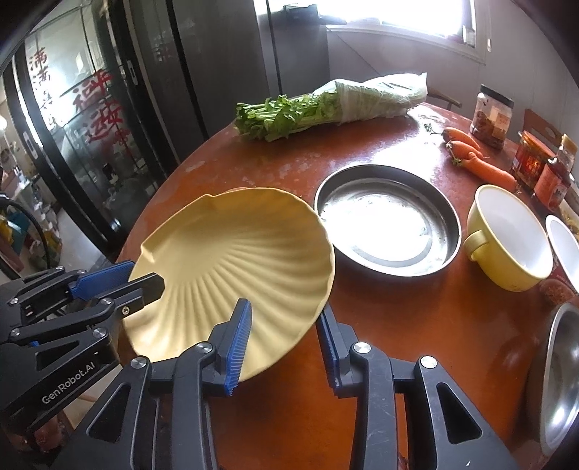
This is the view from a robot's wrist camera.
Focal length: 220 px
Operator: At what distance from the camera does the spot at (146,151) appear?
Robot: 49 in
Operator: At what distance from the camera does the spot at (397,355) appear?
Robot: 5 in
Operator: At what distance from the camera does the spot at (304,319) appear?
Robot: 4 in
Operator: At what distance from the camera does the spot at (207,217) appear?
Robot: 7 in
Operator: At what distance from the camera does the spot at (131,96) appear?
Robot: 37 in
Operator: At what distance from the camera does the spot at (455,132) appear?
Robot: 11 in
